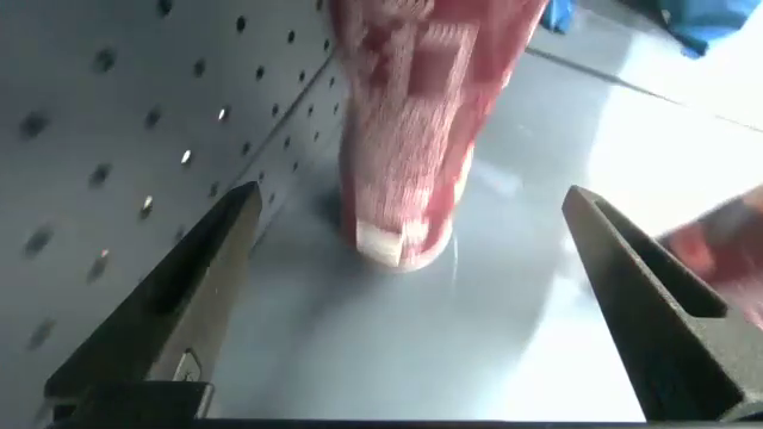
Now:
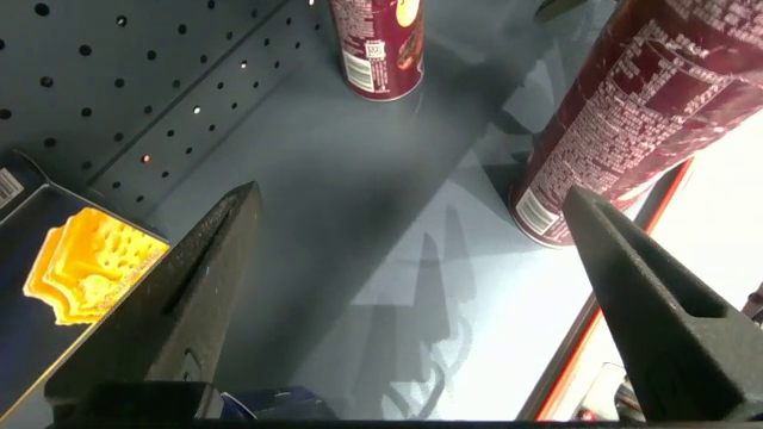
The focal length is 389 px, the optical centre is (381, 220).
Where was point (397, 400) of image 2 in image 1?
out of view
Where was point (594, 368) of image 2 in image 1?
out of view
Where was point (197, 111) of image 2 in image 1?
hidden
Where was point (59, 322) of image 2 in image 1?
out of view
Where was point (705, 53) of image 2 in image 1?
moved
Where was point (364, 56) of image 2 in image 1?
[392, 235]
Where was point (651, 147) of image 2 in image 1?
moved
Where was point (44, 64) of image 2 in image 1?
out of view
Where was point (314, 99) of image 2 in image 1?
[306, 275]
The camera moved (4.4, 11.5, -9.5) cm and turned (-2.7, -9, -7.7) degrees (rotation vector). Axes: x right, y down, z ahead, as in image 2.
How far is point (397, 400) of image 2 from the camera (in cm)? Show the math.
Same point in image 1: out of view, so can't triangulate
Depth ≈ 22.5 cm
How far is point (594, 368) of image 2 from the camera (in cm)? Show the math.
Same point in image 1: out of view, so can't triangulate
Depth ≈ 23.7 cm
